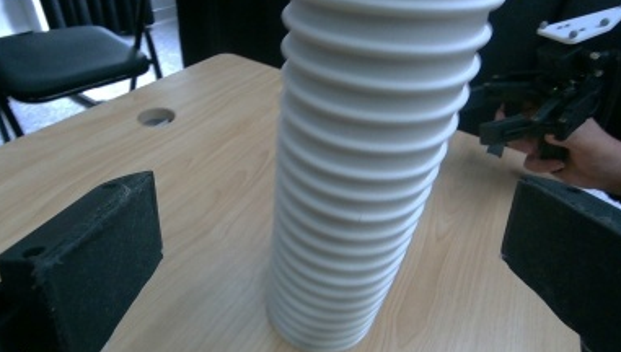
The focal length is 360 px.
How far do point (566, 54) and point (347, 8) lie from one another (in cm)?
32.5

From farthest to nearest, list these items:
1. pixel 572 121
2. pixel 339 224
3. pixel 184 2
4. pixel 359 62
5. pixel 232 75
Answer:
pixel 184 2
pixel 232 75
pixel 572 121
pixel 339 224
pixel 359 62

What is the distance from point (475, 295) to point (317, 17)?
28.3cm

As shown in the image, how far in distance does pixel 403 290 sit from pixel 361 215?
6.68 inches

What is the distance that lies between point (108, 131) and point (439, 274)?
1.387ft

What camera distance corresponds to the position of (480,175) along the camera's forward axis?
1.504 ft

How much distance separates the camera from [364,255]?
0.627ft

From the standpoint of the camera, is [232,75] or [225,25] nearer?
[232,75]

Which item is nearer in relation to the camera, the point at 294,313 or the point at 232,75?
the point at 294,313

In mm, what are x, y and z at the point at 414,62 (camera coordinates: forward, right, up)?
(133, 39, 42)

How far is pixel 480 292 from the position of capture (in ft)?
1.049

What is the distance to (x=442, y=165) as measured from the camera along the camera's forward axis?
466mm

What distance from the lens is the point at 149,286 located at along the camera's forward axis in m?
0.286

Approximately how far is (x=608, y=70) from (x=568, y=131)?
7.0 centimetres

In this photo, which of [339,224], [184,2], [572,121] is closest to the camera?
[339,224]

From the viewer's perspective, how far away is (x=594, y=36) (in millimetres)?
339

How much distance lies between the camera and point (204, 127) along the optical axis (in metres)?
0.473

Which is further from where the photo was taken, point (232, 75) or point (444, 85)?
point (232, 75)

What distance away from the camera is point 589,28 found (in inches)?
13.22

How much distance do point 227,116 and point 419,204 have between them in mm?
375

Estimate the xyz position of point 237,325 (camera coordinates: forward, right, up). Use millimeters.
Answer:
(270, -56, -115)

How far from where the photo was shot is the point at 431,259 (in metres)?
0.341

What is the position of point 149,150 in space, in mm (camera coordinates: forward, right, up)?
(423, -197, 31)
